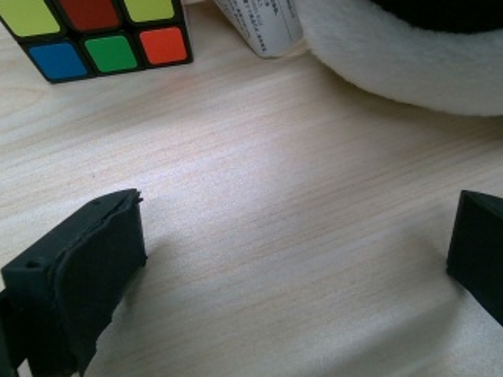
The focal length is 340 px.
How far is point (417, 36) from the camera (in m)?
0.07
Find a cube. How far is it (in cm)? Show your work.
Location: (95, 35)
Endpoints: (18, 41), (187, 41)
Span in the image = 187 - 18 = 169 px
Real span: about 5.5 cm
Distance from the camera = focal length * real span / span in the image = 340 * 5.5 / 169 = 11.1 cm
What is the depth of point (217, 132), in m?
0.12
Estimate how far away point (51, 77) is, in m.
0.13
